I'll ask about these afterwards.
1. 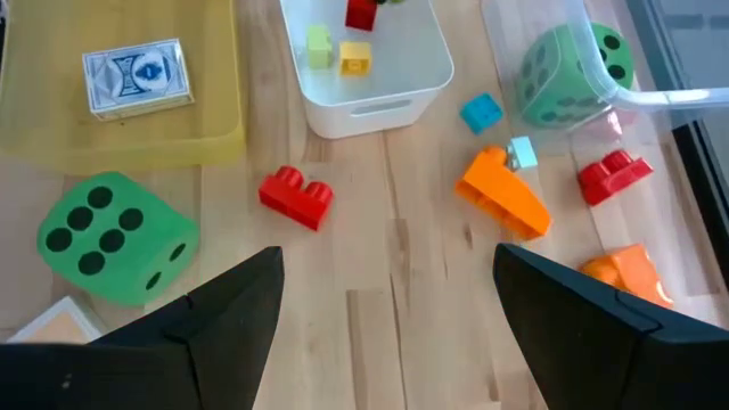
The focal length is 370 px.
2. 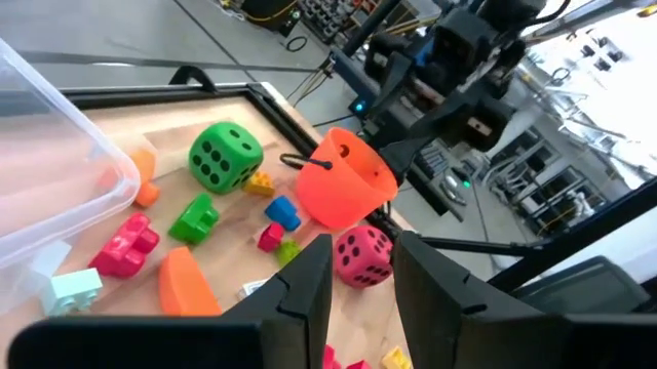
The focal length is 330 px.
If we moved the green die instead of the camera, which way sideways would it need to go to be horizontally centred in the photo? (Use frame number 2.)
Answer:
right
